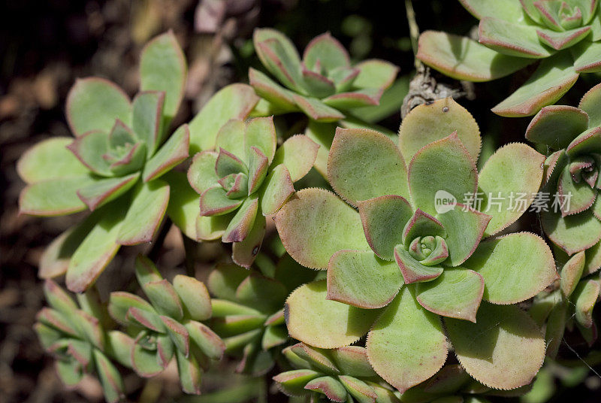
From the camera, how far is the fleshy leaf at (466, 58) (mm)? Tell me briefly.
Somewhere near 369mm.
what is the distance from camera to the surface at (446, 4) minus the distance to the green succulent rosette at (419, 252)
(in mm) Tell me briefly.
Depth difference is 121mm.
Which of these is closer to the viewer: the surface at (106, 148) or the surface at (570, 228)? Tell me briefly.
The surface at (570, 228), it seems.
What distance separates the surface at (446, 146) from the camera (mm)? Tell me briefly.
321mm from the camera.
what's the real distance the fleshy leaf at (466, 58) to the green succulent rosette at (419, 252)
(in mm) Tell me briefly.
Estimated: 92mm.
